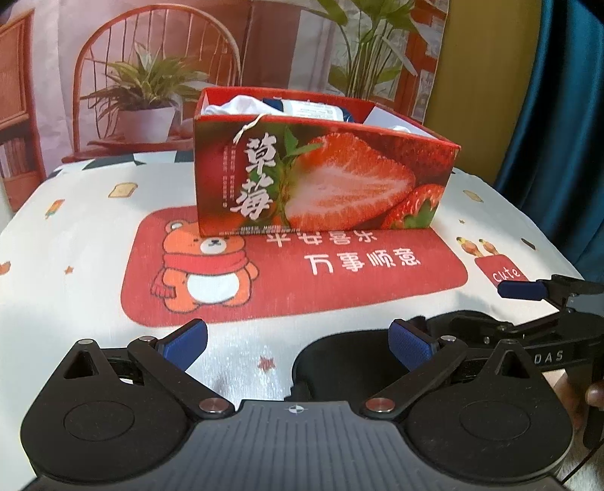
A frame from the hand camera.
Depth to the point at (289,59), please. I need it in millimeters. 502 millimeters
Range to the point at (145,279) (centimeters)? 22.9 centimeters
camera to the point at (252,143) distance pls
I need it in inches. 9.1 inches
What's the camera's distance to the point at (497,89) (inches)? 20.7 inches
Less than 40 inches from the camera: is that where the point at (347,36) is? yes
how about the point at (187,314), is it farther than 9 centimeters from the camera yes
